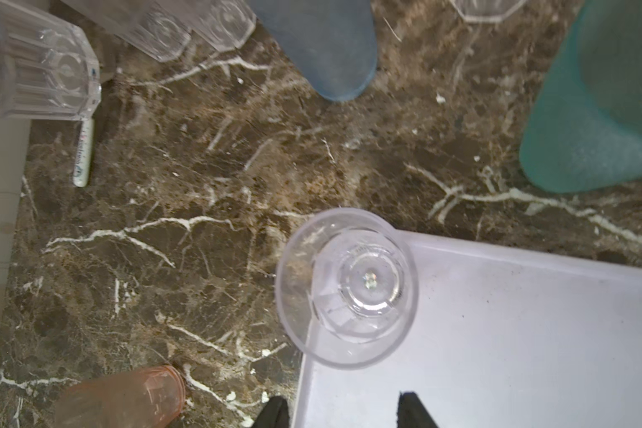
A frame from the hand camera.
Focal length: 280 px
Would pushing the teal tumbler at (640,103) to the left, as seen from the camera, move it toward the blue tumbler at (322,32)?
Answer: Yes
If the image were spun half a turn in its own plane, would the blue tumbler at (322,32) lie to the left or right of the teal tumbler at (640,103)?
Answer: Right
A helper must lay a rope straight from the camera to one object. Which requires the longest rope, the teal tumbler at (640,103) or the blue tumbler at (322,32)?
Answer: The blue tumbler
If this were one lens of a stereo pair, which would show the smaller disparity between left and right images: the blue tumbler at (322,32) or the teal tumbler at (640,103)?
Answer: The blue tumbler
